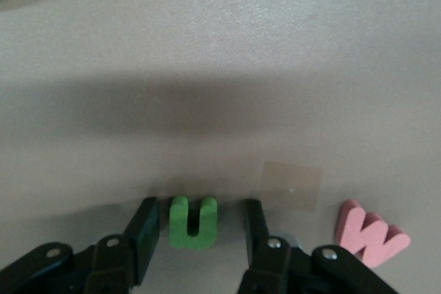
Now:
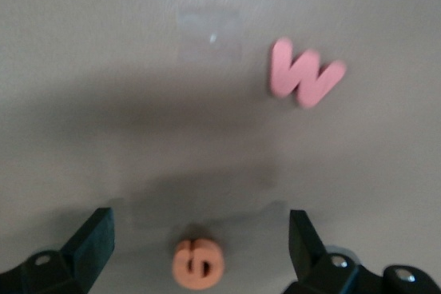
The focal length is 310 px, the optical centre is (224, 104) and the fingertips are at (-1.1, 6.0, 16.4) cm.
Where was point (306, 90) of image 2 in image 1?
[371, 253]
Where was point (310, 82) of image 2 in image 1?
[376, 247]
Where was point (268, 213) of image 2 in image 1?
out of view
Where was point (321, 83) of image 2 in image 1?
[386, 249]
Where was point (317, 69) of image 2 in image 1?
[384, 237]
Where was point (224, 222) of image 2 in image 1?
out of view
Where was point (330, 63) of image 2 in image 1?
[397, 233]
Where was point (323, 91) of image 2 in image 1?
[387, 256]
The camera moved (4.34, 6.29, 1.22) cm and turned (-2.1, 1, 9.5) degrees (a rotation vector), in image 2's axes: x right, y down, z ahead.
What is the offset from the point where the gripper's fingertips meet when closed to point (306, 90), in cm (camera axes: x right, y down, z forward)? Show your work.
Match in image 1: (371, 253)
Lens distortion: small
With the camera's turn undone = (371, 253) rotated by (2.1, -1, -9.5) degrees = (383, 213)
Disparity in y = 213 - 90 = 123 px
Pixels from centre = 213 - 104 = 109 px
Depth = (focal length × move down - pixels from centre × move ahead) / disparity = (310 × 6.29 - 109 × 1.22) / 123 = (1949.9 - 132.98) / 123 = 1816.92 / 123 = 14.8 cm
Right of the camera = (x - centre x) × depth / focal length = (306 - 224) × 14.8 / 310 = 3.9 cm
Down from the camera = (y - centre y) × depth / focal length = (90 - 104) × 14.8 / 310 = -0.7 cm
From the fingertips = (right, down, depth) - fingertips = (3.9, -0.7, 14.8) - (-1.1, 6.0, 16.4) = (5.0, -6.7, -1.6) cm
Between the fingers? no
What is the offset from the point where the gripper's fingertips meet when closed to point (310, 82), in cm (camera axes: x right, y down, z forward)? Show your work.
Match in image 1: (376, 247)
Lens distortion: small
With the camera's turn undone = (376, 247) rotated by (2.1, -1, -9.5) degrees = (387, 207)
Disparity in y = 207 - 82 = 125 px
Pixels from centre = 207 - 104 = 103 px
Depth = (focal length × move down - pixels from centre × move ahead) / disparity = (310 × 6.29 - 103 × 1.22) / 125 = (1949.9 - 125.66) / 125 = 1824.24 / 125 = 14.6 cm
Right of the camera = (x - centre x) × depth / focal length = (310 - 224) × 14.6 / 310 = 4.1 cm
Down from the camera = (y - centre y) × depth / focal length = (82 - 104) × 14.6 / 310 = -1.0 cm
From the fingertips = (right, down, depth) - fingertips = (4.1, -1.0, 14.6) - (-1.1, 6.0, 16.4) = (5.2, -7.0, -1.8) cm
Between the fingers? no
